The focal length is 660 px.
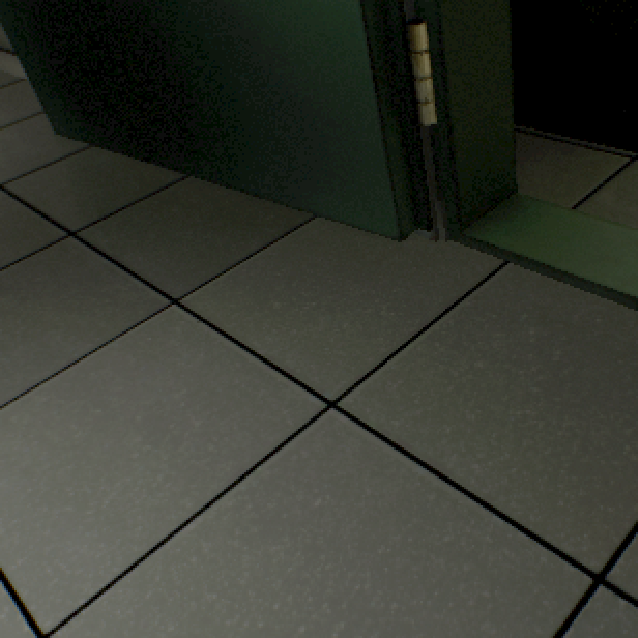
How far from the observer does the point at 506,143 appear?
1.36m

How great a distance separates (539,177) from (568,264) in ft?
1.34

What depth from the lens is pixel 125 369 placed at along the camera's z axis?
51.6 inches

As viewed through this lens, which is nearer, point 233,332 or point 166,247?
point 233,332

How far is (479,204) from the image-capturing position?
138cm

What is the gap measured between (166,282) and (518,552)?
3.23 ft

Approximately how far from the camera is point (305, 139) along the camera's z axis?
142cm

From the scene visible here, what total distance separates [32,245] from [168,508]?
102cm

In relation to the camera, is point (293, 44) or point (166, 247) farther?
point (166, 247)

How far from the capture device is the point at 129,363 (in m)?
1.32

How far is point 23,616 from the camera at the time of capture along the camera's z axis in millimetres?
944

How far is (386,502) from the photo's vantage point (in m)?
0.93

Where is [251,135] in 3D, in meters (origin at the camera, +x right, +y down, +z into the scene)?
(-0.14, -0.41, 1.55)

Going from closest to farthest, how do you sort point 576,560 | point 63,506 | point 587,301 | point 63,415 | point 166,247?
point 576,560 < point 63,506 < point 587,301 < point 63,415 < point 166,247

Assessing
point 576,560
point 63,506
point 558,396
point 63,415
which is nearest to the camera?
point 576,560

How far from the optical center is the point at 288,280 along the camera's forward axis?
4.68 ft

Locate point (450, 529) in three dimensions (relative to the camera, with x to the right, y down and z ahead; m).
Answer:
(0.18, 0.28, 0.87)

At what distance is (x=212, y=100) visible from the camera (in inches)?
62.1

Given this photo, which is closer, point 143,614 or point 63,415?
point 143,614

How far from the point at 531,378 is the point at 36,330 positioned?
1.02 meters

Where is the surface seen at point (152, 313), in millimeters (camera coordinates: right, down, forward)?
(-330, -10, 1439)

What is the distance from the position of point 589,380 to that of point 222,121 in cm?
103

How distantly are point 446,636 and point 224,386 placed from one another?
60 cm
